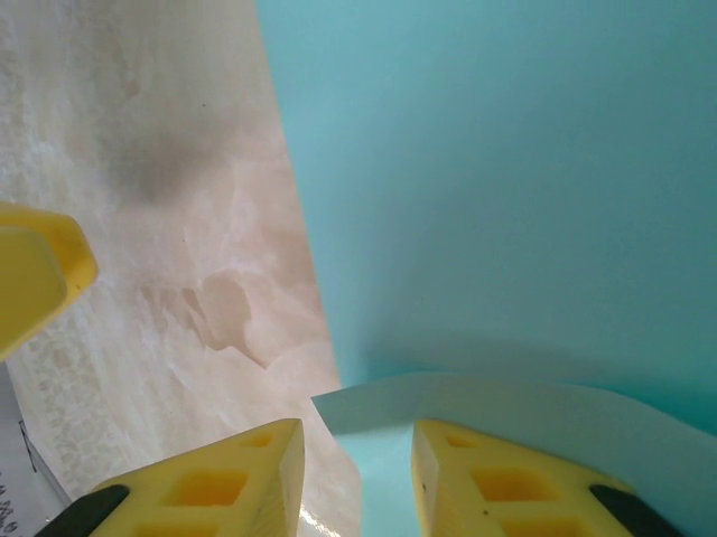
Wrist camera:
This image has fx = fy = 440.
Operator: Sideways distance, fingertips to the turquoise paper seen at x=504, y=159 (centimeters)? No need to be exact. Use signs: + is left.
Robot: -2
